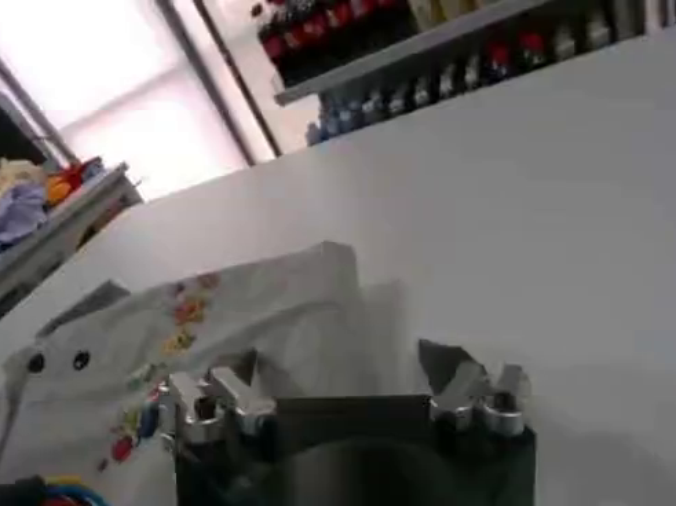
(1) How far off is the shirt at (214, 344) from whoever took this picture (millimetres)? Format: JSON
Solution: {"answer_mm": 304}
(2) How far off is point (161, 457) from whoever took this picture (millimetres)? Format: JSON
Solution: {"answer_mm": 246}
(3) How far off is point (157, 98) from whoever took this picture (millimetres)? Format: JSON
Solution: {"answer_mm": 2265}
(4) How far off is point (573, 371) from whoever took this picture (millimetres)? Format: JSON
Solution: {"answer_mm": 184}
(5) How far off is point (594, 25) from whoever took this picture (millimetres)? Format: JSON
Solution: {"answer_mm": 1075}
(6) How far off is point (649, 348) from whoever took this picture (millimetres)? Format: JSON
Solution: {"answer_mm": 179}
